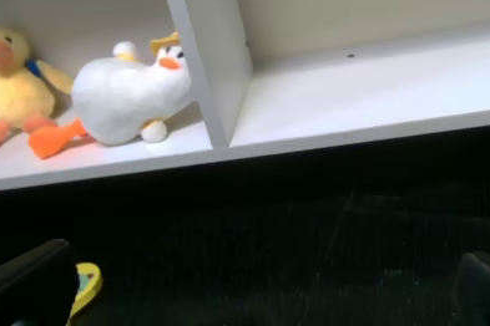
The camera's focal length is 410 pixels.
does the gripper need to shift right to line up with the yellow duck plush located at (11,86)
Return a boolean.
false
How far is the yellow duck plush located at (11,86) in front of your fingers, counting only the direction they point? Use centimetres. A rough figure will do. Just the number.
31
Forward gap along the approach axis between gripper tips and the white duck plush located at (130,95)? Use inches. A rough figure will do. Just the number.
9
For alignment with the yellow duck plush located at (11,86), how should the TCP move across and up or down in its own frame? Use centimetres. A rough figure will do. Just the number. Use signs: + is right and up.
(-28, -9)
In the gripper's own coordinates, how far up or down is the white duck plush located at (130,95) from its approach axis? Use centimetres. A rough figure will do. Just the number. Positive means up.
-6
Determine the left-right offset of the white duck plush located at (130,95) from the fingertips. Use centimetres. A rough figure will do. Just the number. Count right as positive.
-12
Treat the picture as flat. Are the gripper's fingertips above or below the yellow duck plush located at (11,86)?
below
